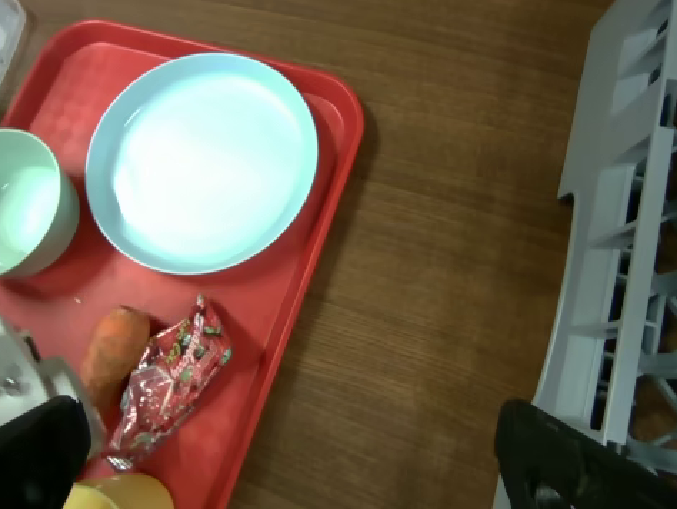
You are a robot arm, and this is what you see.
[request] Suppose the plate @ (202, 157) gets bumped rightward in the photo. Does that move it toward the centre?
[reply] yes
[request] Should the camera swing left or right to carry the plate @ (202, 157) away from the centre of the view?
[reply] right
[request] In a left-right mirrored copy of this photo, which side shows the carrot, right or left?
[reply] right
